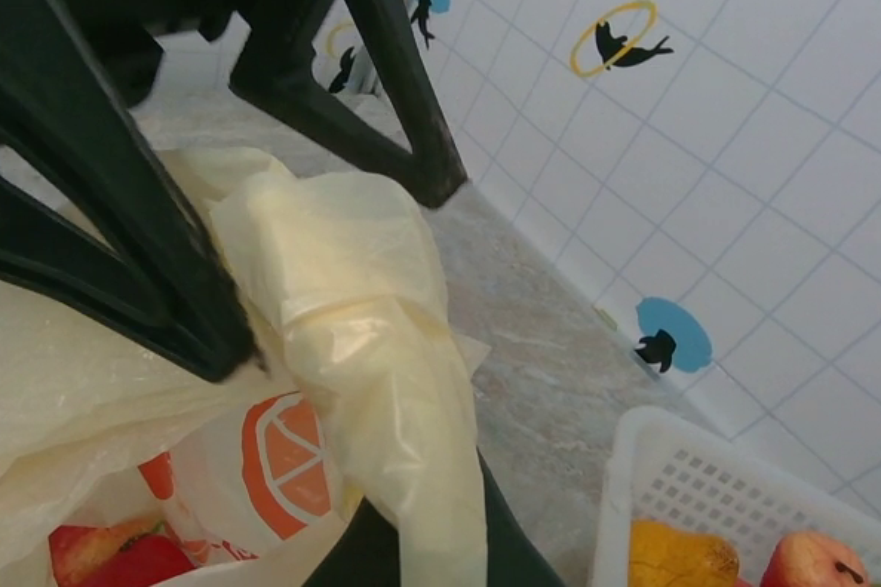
Prompt: Which half of the photo could you skip when looking for the red fruit at (807, 558), right or left?
Response: left

Prompt: Would you need to subtract from the white basket at (675, 475)'s x-coordinate to reach the centre's x?
Response: yes

